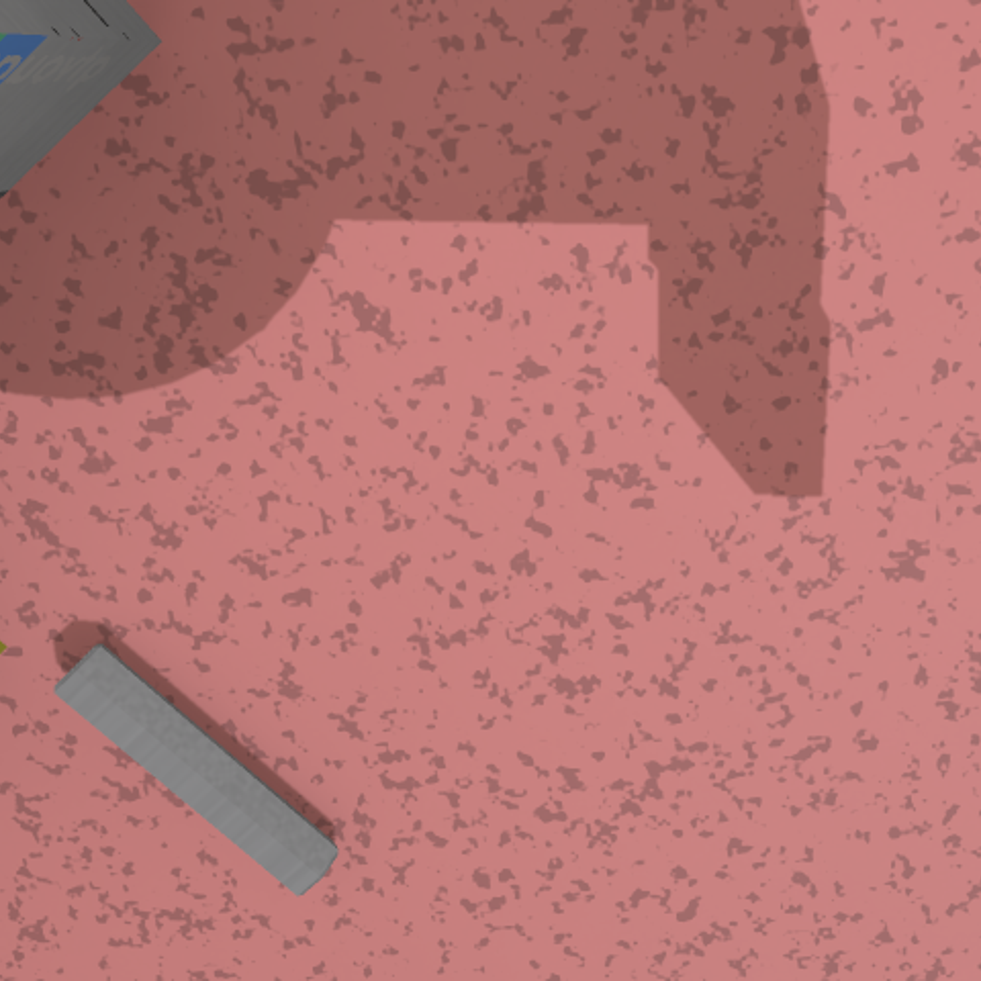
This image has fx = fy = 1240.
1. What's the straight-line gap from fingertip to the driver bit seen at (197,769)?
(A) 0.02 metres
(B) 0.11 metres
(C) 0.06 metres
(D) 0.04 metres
C
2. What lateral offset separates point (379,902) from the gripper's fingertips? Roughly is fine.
left by 0.02 metres
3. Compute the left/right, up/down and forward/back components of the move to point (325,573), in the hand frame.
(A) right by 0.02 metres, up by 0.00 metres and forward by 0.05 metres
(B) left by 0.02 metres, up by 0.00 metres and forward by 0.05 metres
B
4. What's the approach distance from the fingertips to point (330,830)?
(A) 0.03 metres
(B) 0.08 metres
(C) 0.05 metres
C
